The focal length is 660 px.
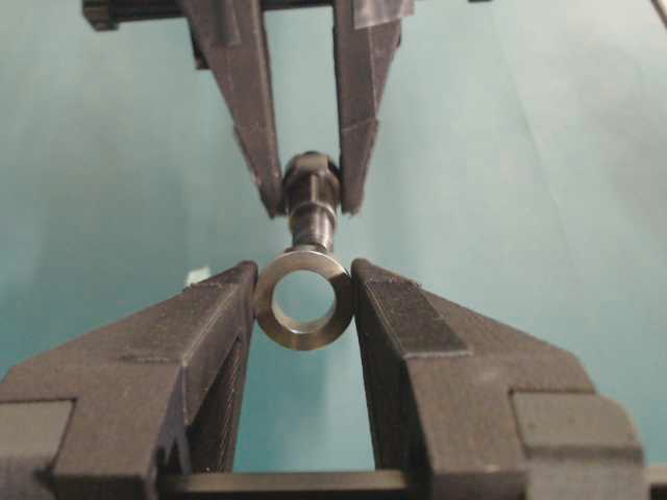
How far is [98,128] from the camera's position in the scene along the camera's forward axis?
319 mm

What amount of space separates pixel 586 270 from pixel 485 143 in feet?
0.27

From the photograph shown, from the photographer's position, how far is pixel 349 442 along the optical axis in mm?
238

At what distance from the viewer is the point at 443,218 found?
0.996 feet

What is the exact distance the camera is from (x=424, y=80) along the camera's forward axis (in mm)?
359

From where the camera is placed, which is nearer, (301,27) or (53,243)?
(53,243)

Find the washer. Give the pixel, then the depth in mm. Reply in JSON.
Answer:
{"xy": [303, 300], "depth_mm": 273}

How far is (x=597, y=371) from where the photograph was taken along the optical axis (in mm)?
264

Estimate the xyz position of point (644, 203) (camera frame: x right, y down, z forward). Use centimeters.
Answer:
(15.6, -2.0, 31.9)

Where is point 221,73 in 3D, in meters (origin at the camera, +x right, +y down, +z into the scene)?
(-0.023, -0.040, 0.154)

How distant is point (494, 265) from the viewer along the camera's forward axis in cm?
29.0

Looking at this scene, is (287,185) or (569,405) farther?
(287,185)

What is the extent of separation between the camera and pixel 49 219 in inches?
11.25

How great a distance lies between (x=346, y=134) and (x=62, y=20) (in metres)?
0.27

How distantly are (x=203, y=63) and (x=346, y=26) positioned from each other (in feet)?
0.12

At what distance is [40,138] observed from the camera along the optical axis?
0.31 m

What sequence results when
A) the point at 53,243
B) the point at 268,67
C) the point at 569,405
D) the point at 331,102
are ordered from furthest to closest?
the point at 331,102 > the point at 53,243 > the point at 268,67 > the point at 569,405

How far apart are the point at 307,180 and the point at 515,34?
27.6 centimetres
